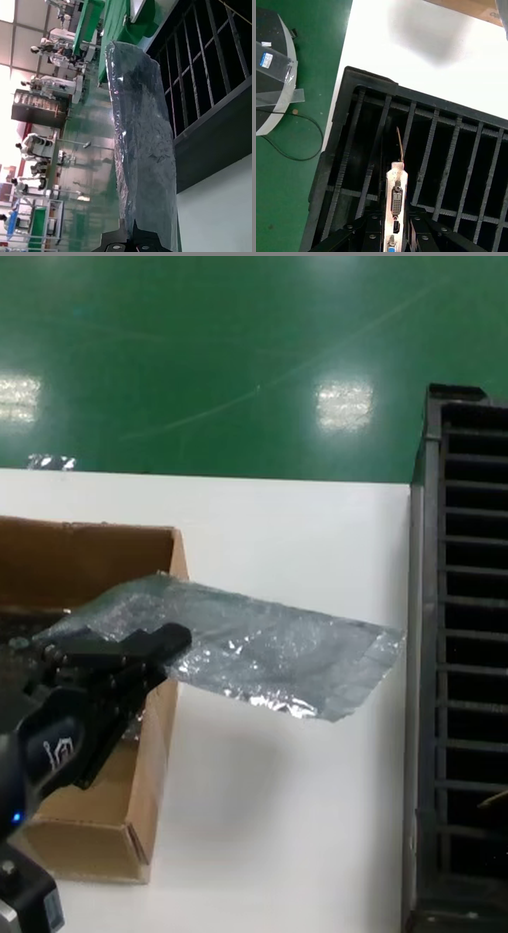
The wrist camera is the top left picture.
1. How far does the spot at pixel 47,130 lie from the point of view of this shot? Tell me briefly.
Maybe 942 cm.
2. Q: distance between the spot at pixel 130,3 and the spot at pixel 47,130? Tell me briefly.
Around 814 cm.
3. What is the direct line distance between the spot at pixel 74,149 and the spot at pixel 18,93? Tell me briefly.
Straight line: 297 cm.
4. Find the real distance, not the image one, between the spot at pixel 26,40 and the spot at pixel 18,16. Answer in a sentence.
The distance is about 76 cm.
